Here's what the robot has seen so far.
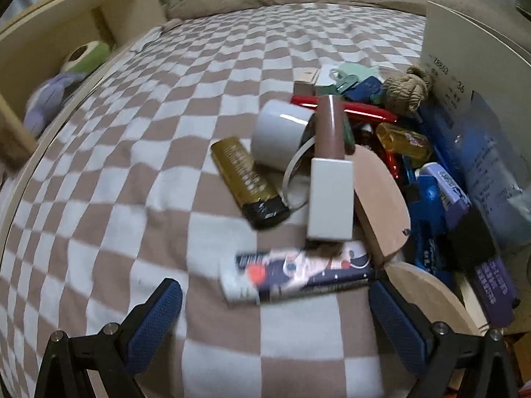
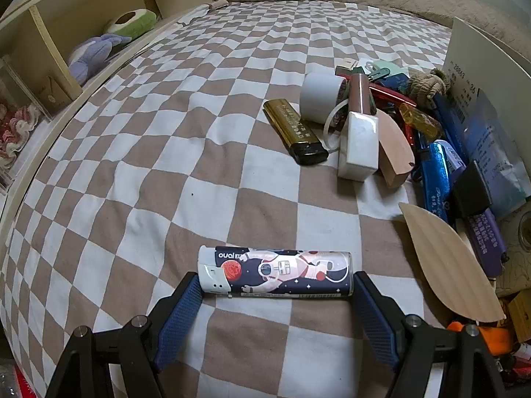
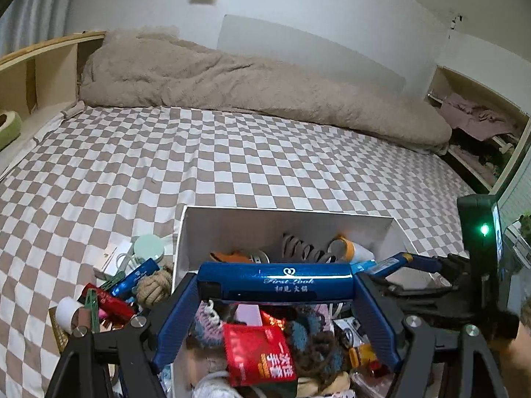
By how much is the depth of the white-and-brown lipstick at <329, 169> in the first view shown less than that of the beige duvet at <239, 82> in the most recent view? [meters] 0.658 metres
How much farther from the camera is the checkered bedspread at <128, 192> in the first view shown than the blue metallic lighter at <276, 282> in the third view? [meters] 0.049 metres
